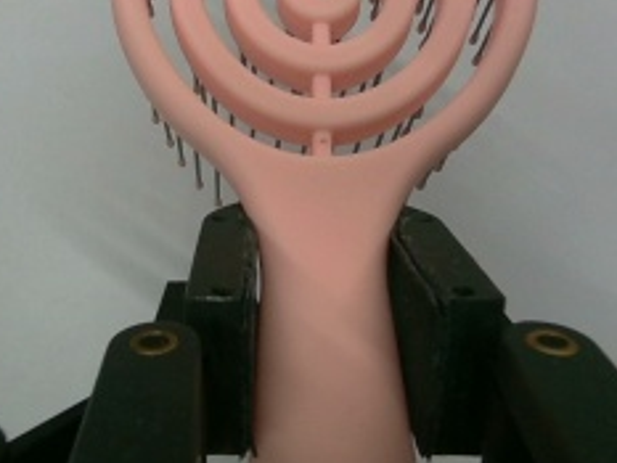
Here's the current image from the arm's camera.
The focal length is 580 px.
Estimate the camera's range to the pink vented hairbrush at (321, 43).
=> approximately 9.6 cm
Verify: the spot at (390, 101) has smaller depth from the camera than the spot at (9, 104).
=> yes
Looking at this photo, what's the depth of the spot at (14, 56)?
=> approximately 18.2 cm
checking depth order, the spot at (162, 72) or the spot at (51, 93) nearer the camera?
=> the spot at (162, 72)
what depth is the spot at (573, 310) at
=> approximately 16.5 cm
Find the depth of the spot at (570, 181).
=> approximately 18.2 cm
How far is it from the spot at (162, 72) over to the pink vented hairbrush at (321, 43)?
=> approximately 2.7 cm
